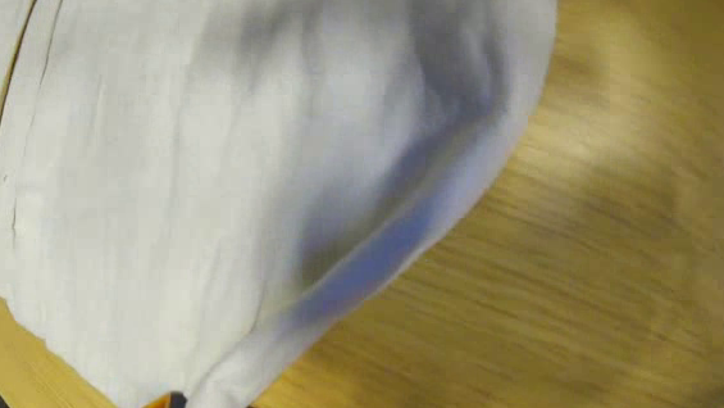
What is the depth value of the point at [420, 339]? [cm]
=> 10.4 cm.
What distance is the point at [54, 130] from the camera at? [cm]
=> 15.8 cm.
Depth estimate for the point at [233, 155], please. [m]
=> 0.121 m.
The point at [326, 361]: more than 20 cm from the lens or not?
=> No.
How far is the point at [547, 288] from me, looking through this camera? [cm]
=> 9.5 cm.
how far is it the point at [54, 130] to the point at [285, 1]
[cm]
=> 13.9 cm.
